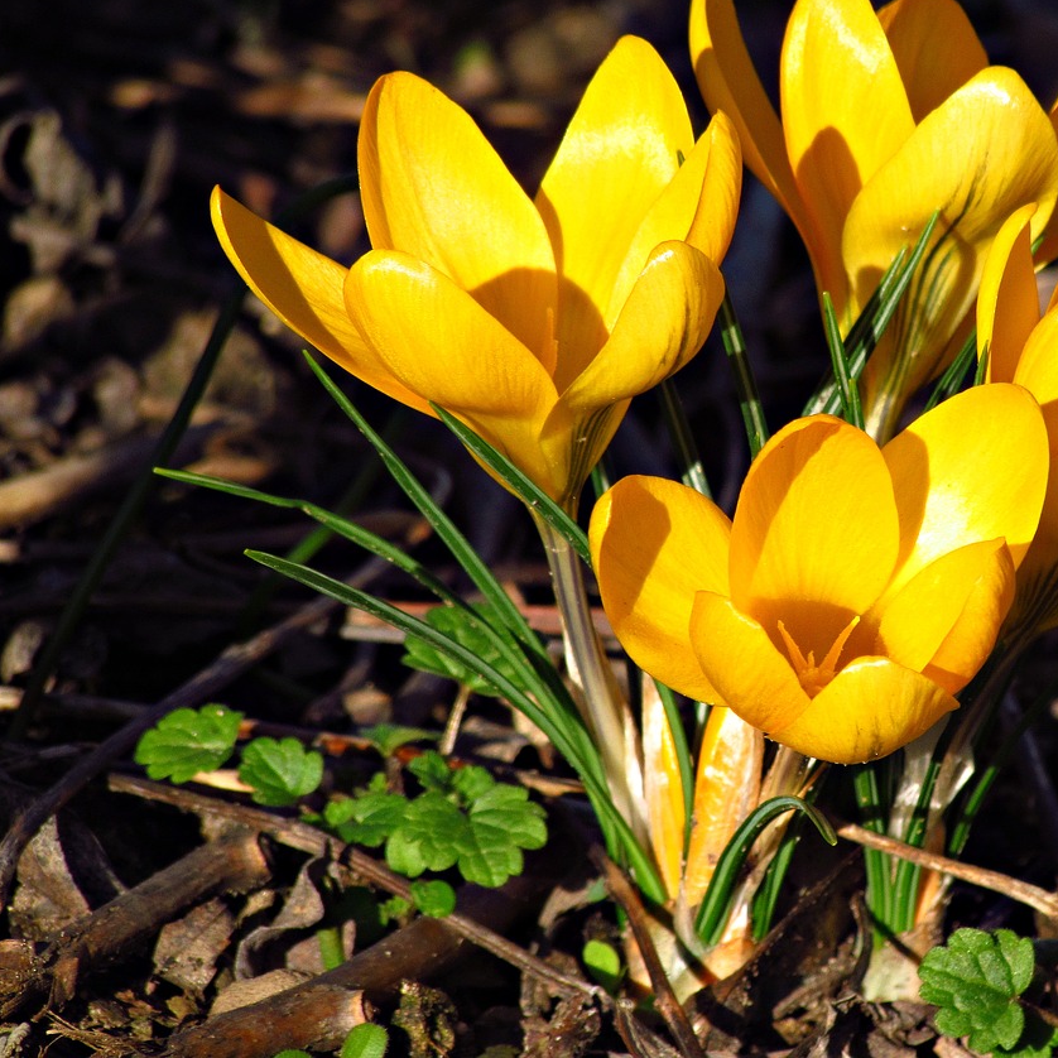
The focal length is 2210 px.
Query: As seen in the photo, which lies farther from the camera: the cluster of yellow flowers or the thin brown stick at (356, 866)?
Result: The thin brown stick
Query: How wide does the hand have to open to take the flower stem at (596, 678)?
Result: 0.4 cm
Query: Quick question, how long is the green foliage sprig at (375, 808)?
Result: 4.1 cm
Query: At what distance from the camera does the crocus petal at (840, 104) appear?
Result: 20.1 cm
